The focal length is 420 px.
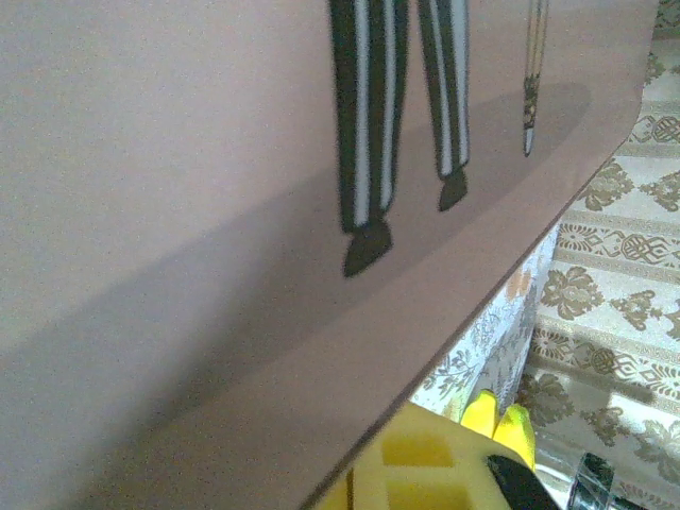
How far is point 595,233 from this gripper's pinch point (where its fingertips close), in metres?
0.527

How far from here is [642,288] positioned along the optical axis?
47.8 centimetres

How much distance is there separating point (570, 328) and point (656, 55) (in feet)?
1.139

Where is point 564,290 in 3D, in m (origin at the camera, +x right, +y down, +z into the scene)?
(0.283, 0.045, 0.527)

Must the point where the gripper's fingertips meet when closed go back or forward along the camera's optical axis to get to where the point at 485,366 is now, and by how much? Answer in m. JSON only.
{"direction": "forward", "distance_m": 0.270}

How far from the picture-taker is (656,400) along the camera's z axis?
458 millimetres

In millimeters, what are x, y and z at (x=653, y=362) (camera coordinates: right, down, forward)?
(351, 121, 463)

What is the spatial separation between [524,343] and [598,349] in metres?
0.107

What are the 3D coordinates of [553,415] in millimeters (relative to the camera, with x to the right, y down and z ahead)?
(264, 202, 517)

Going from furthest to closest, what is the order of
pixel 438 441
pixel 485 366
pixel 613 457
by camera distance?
1. pixel 613 457
2. pixel 485 366
3. pixel 438 441

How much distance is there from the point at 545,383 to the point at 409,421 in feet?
1.755

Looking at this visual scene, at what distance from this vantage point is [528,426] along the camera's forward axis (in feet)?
1.053

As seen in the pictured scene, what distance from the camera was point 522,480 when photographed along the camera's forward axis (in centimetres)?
5.6

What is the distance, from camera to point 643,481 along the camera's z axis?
45.7 centimetres

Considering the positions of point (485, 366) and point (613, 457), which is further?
point (613, 457)

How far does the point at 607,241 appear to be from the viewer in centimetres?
50.4

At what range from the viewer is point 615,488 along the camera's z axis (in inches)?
18.45

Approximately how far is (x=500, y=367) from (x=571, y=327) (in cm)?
17.1

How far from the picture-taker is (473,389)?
0.350 meters

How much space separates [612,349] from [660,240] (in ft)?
0.450

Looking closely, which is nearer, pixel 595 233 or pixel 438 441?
pixel 438 441

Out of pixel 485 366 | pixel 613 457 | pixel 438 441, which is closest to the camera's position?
pixel 438 441

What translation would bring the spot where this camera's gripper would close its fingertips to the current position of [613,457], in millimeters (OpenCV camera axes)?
(311, 200, 381)

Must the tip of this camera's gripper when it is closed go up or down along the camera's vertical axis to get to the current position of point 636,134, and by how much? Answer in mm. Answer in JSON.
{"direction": "up", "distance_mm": 182}

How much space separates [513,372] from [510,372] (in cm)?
1.2

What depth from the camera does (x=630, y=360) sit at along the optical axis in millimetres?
477
